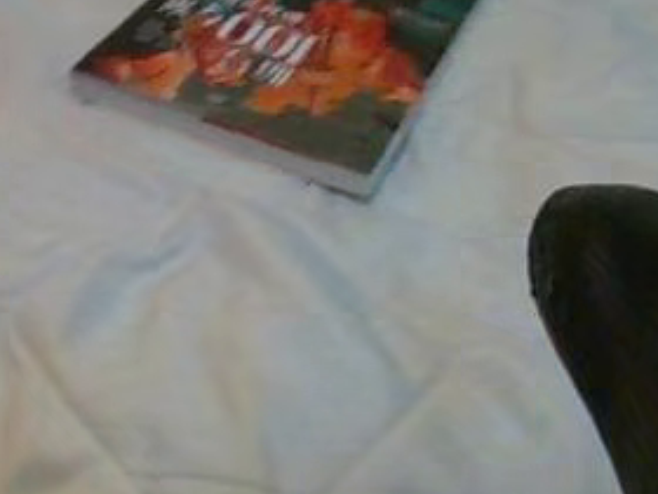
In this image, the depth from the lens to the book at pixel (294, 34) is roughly 45.2 centimetres.
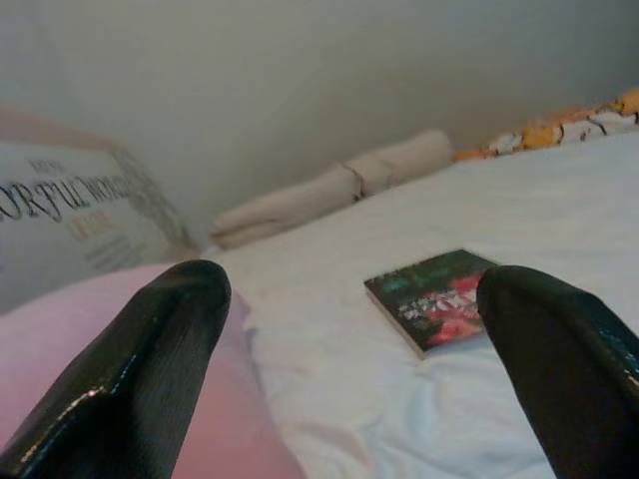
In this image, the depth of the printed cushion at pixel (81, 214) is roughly 76.5 centimetres.
